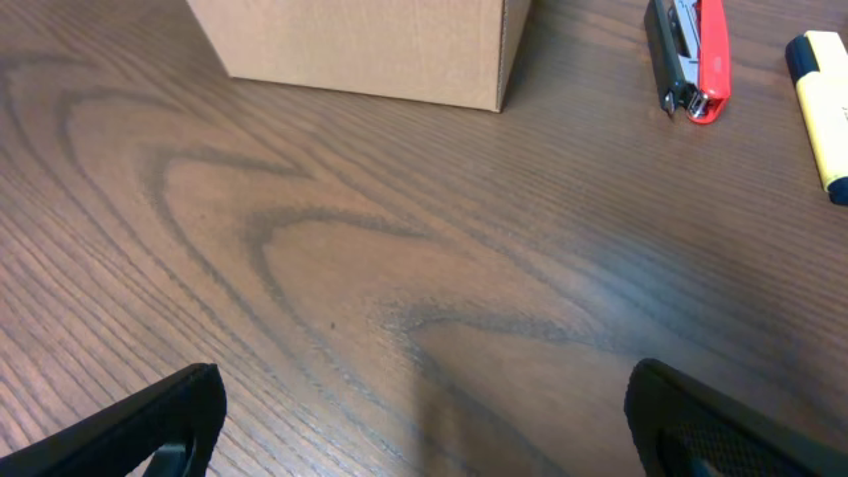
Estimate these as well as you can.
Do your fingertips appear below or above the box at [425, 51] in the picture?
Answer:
The fingertips appear below the box at [425, 51] in the picture.
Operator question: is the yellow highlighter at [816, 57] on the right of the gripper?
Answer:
yes
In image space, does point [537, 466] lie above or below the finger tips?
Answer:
In the photo, point [537, 466] is below the finger tips.
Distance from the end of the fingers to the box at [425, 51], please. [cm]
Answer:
It's 19.3 cm.
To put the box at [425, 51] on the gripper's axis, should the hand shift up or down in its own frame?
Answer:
It's up.
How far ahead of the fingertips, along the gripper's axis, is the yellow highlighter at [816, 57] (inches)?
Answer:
About 7.5 in.
